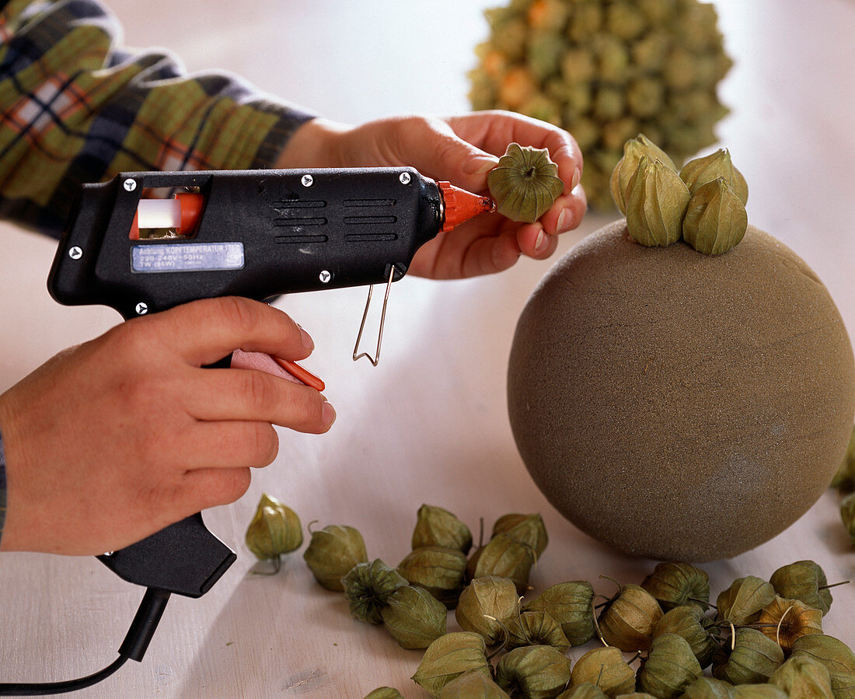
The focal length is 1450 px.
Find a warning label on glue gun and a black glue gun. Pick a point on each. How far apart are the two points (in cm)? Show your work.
Warning label on glue gun: pixel (186, 256), depth: about 58.2 cm
Black glue gun: pixel (246, 260), depth: about 59.0 cm
Offset across the image: about 2.3 cm
Depth offset = 59.0 - 58.2 = 0.8 cm
Distance = sqrt(offset across the image^2 + depth offset^2) = sqrt(2.3^2 + 0.8^2) = 2.4 cm
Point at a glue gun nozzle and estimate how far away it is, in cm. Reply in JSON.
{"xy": [462, 205], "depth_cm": 62.8}
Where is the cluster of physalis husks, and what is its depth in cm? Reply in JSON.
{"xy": [680, 198], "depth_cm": 65.6}
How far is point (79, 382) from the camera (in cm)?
57.2
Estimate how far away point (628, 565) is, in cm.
70.9
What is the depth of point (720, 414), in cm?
63.5
